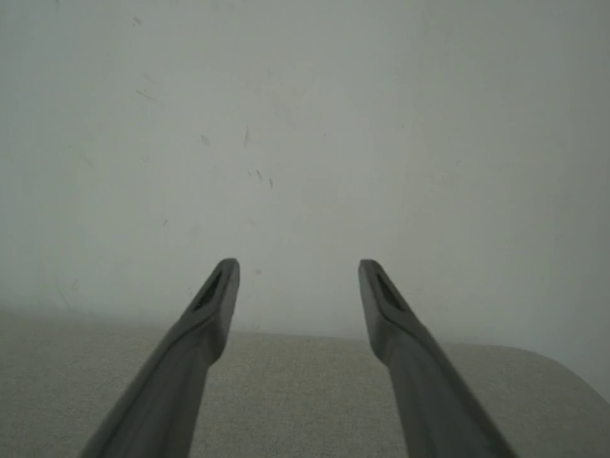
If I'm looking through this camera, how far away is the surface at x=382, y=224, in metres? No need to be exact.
0.48 m.
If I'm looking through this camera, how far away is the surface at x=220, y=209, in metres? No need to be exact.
0.49 m.
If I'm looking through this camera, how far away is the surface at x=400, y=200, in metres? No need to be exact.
0.47 m.
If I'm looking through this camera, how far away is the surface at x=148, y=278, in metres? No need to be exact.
0.54 m.
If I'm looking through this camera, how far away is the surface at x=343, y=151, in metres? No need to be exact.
0.45 m.
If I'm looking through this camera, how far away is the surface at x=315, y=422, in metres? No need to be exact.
0.29 m.
